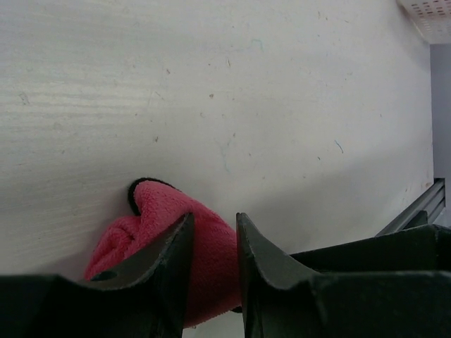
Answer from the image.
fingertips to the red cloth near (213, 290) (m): 0.037
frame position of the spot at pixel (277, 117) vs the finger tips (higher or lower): higher
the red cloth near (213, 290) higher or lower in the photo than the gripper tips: lower
